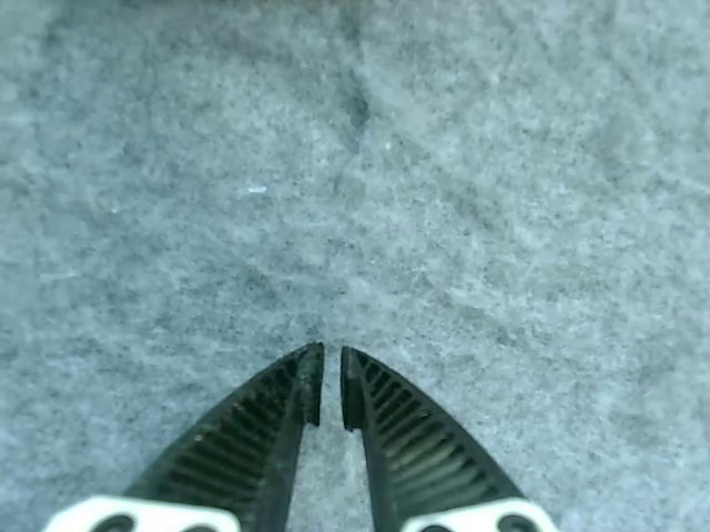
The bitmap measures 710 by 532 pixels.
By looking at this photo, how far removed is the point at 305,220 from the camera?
13.5 cm

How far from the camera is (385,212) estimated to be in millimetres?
137

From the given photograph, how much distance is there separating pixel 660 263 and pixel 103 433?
156 millimetres

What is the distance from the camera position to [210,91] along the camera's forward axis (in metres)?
0.137

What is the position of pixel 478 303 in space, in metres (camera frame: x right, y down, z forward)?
(0.030, 0.010, 0.137)

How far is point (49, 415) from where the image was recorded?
12.3 cm

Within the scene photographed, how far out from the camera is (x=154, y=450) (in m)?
0.125

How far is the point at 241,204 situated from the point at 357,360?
0.053 metres

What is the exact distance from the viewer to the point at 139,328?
0.128 meters

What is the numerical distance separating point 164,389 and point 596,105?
5.60 inches

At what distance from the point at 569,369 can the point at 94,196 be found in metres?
0.135

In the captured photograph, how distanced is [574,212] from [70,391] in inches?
5.55

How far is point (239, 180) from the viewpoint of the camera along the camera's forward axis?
0.135m

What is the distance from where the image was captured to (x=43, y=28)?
13.4 cm

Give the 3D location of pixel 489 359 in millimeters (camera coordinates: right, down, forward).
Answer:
(33, 25, 136)

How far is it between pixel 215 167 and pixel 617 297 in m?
0.117

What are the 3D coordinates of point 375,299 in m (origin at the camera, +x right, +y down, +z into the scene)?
(0.002, 0.009, 0.134)

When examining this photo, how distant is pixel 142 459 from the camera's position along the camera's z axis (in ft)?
0.410
